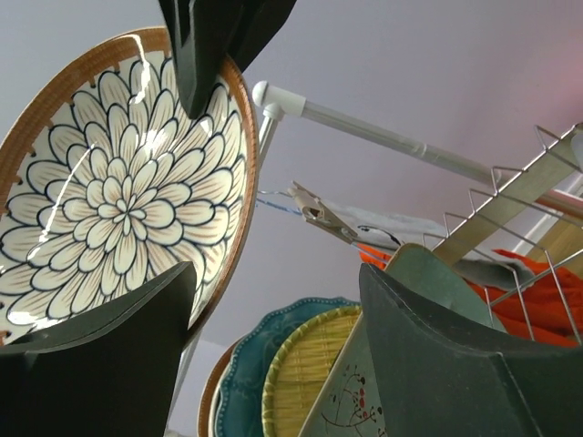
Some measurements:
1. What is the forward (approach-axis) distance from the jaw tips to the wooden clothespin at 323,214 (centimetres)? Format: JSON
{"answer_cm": 15.1}
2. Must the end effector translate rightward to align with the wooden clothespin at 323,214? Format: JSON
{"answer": true}
